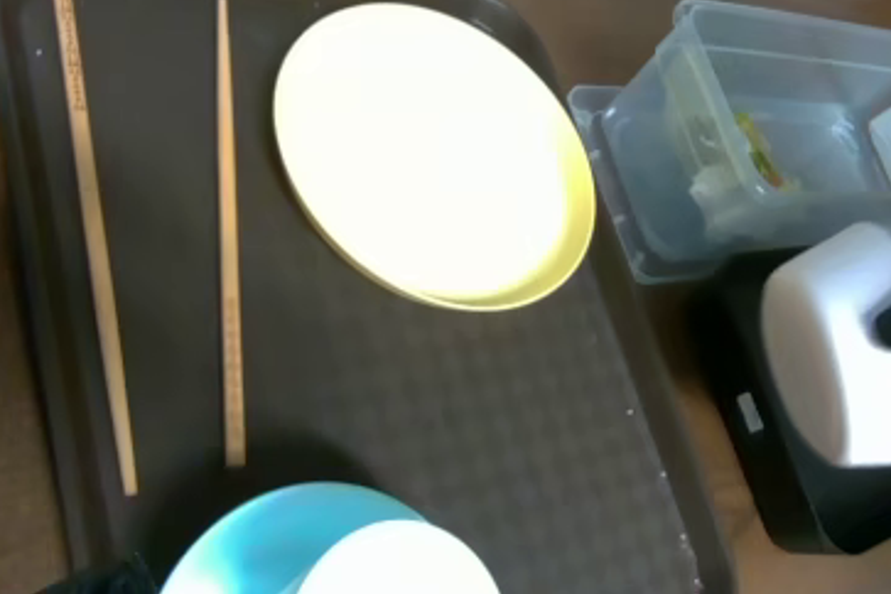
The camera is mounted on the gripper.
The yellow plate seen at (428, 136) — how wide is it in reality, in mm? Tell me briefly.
Width-wise, the yellow plate seen at (428, 136) comes in at 185 millimetres.
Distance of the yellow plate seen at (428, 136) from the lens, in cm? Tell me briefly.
The yellow plate seen at (428, 136) lies at roughly 43.8 centimetres from the camera.
